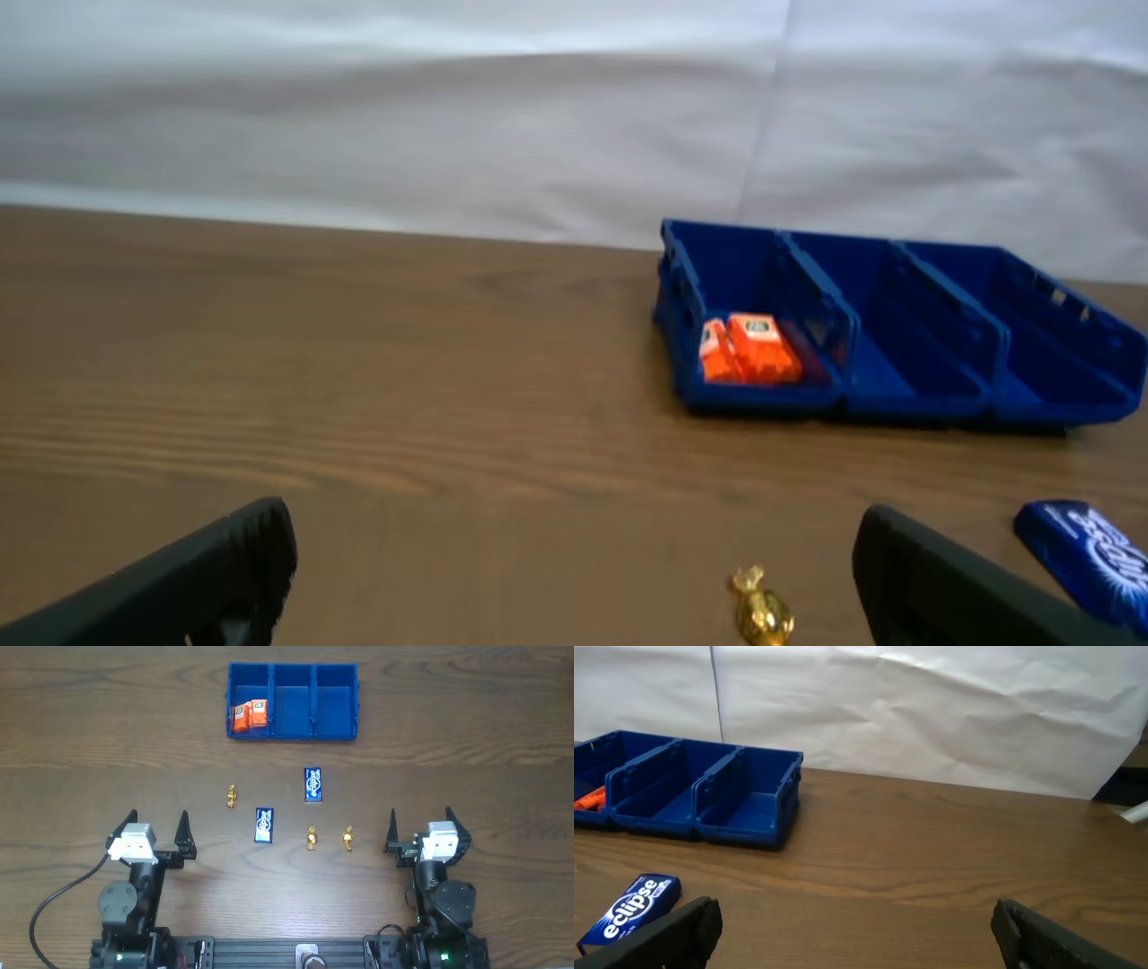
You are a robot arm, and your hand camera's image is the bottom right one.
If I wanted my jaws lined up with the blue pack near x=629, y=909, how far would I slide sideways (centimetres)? 19.9 centimetres left
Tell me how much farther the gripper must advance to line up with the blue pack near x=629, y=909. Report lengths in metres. 0.102 metres
